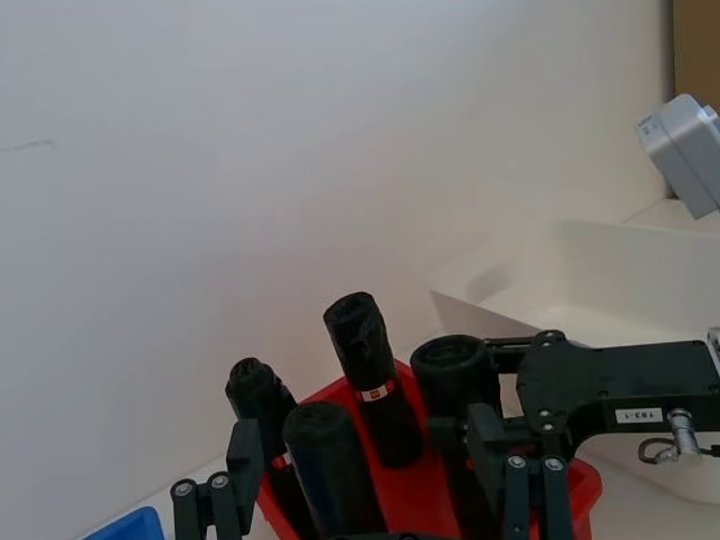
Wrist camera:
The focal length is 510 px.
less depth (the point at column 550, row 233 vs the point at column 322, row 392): The point at column 322, row 392
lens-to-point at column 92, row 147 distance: 42 centimetres
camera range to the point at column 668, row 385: 25 centimetres
